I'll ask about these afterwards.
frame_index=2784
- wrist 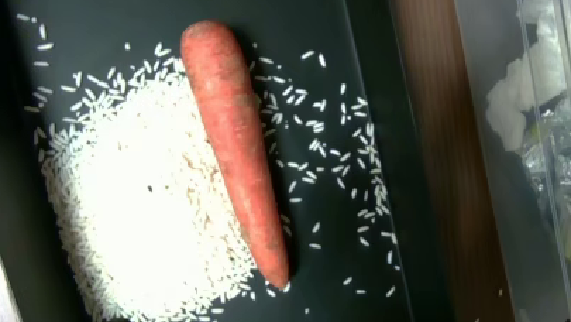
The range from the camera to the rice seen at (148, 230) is 24 cm.
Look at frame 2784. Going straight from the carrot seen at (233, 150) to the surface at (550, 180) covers 15 cm.
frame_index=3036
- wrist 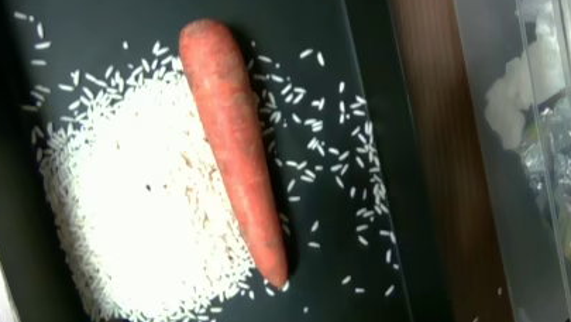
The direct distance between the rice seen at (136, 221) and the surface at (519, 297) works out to 22 cm.
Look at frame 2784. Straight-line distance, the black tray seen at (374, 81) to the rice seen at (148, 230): 14 cm.
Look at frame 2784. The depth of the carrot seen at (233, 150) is 23 cm.
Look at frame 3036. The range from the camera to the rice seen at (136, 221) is 24 cm.
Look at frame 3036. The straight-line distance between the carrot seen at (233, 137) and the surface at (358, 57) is 8 cm.
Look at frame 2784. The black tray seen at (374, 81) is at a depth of 25 cm.
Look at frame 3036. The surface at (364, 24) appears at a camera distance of 24 cm.
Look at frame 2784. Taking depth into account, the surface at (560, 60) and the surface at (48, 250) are 25 cm apart.
